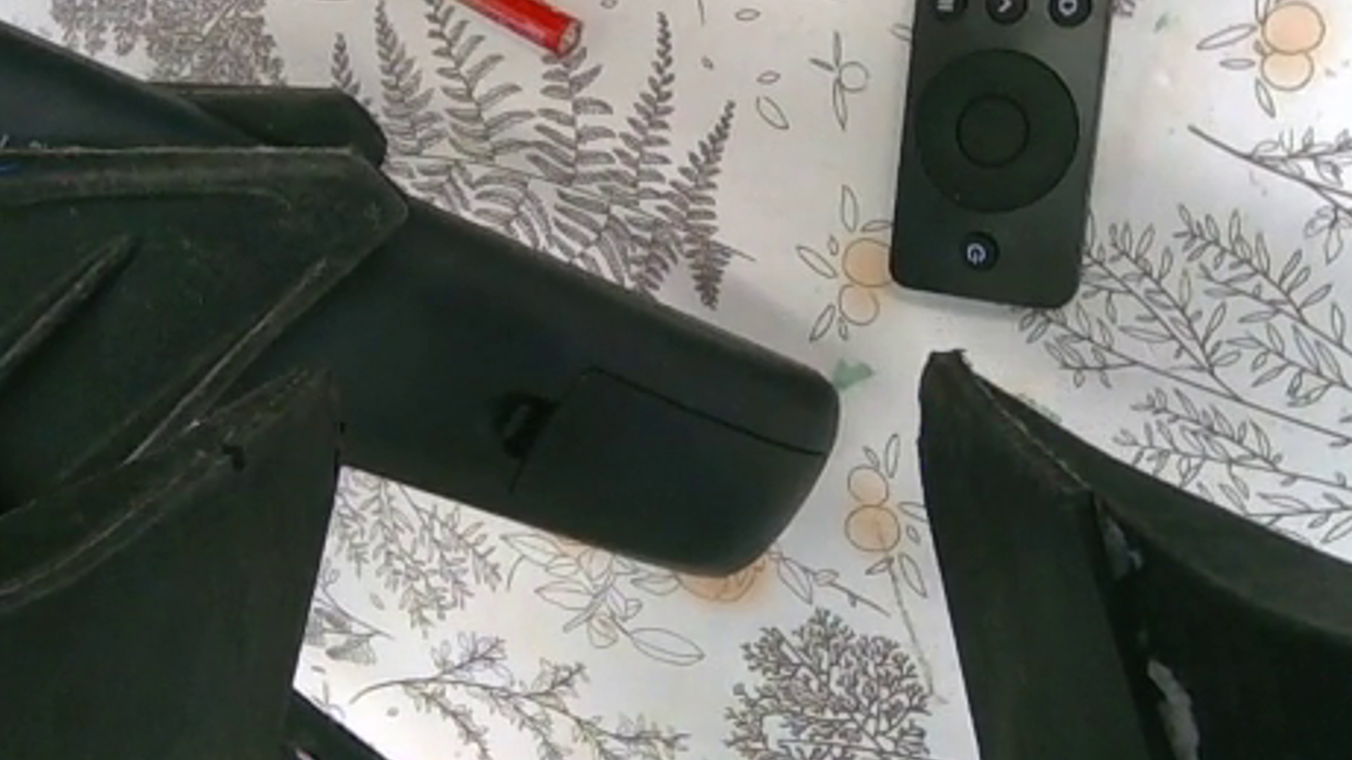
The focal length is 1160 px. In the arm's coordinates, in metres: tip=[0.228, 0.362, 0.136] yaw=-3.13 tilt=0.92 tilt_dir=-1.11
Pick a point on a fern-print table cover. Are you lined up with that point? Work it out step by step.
Fern-print table cover: pixel (1321, 324)
Spot straight below the gripper: (910, 299)
Gap right in the picture ≈ 0.079 m
Gap up in the picture ≈ 0.000 m
Picture right, in the arm's axes = (cos(yaw), sin(yaw)) = (cos(-3.13), sin(-3.13)) = (-1.000, -0.012)
Picture up, in the arm's axes = (-sin(yaw), cos(yaw)) = (0.012, -1.000)
Move = gap right * picture right + gap up * picture up = 0.079 * (-1.000, -0.012) + 0.000 * (0.012, -1.000) = (-0.079, -0.001) m
Goal = tip + move = (0.228, 0.362) + (-0.079, -0.001) = (0.149, 0.361) m
Length of the move = sqrt((-0.079)^2 + (-0.001)^2) = 0.079 m
Lined up (within 0.02 m)? 0.079 >= 0.02, so no
